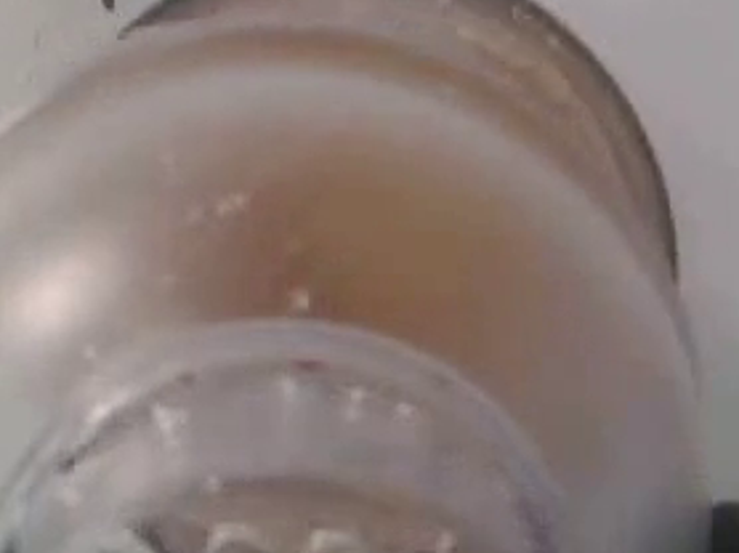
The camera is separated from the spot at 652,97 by 0.316 m.
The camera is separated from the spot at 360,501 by 0.107 m.
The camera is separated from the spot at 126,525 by 0.103 m.
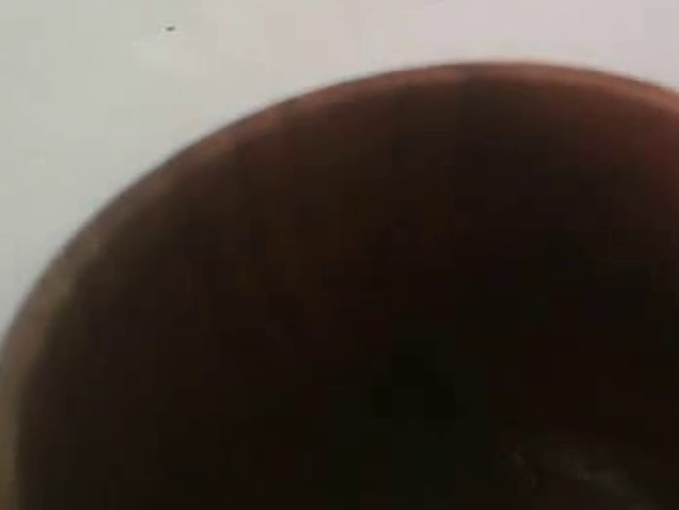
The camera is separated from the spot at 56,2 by 0.366 m.
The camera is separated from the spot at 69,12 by 0.358 m.
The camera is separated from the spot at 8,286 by 0.230 m.
